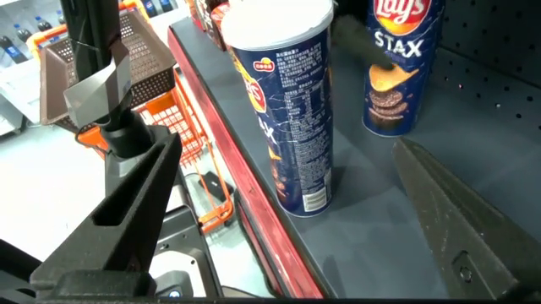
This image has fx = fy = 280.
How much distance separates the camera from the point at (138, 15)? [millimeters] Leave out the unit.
921
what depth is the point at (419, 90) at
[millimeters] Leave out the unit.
299
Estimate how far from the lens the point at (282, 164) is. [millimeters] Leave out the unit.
242
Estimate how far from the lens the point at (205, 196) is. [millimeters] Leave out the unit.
1339
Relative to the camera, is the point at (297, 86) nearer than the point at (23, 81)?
yes
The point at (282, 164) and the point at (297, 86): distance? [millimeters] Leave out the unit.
85
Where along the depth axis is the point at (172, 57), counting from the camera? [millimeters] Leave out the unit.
706
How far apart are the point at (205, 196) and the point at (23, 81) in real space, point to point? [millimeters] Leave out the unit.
1717
